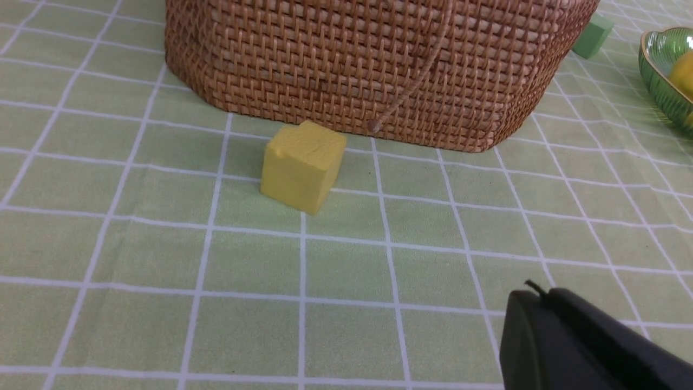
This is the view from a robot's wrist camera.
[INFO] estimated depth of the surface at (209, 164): 27.4 cm
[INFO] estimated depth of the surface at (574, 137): 43.0 cm
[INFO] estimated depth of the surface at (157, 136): 27.9 cm
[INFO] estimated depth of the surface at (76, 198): 23.3 cm
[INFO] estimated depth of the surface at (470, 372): 22.7 cm
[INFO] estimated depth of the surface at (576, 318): 9.7 cm
